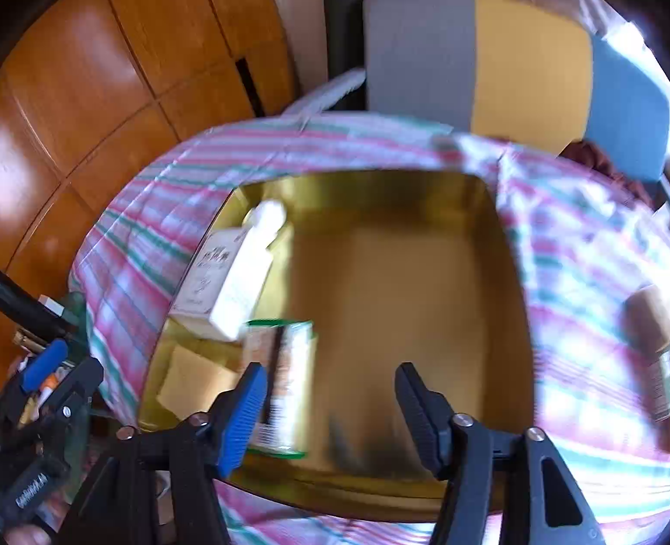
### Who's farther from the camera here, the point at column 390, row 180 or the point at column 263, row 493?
The point at column 390, row 180 sits farther back.

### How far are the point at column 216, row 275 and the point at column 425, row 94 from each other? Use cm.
They're about 86.5cm apart.

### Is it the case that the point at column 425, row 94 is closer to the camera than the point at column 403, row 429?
No

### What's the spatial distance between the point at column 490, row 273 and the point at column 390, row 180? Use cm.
Approximately 13.4cm.

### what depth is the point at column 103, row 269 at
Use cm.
Depth: 36.1cm.

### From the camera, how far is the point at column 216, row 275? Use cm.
20.7cm, roughly.

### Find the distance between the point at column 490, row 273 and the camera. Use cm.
21.8cm.

